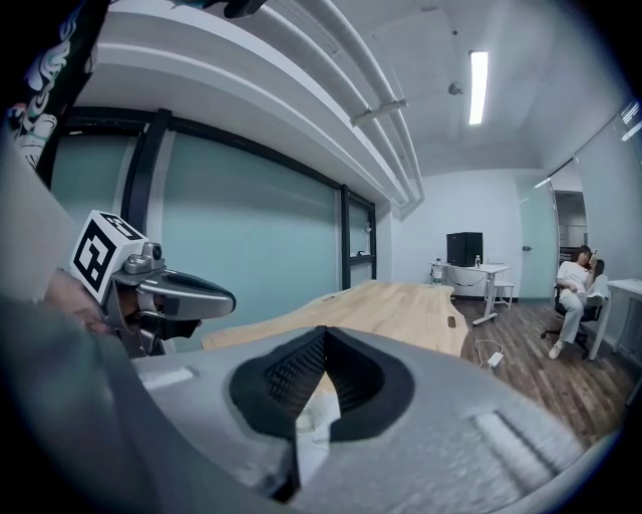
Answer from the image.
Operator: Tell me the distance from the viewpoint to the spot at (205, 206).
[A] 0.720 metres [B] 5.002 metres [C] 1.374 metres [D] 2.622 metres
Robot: [A]
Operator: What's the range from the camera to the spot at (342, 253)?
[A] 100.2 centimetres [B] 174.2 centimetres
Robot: [B]
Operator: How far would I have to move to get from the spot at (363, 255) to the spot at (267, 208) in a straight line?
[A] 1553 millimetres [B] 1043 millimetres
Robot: [A]
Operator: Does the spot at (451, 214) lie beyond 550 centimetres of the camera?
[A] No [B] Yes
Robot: [A]
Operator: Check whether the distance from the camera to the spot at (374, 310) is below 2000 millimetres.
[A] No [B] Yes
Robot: [B]
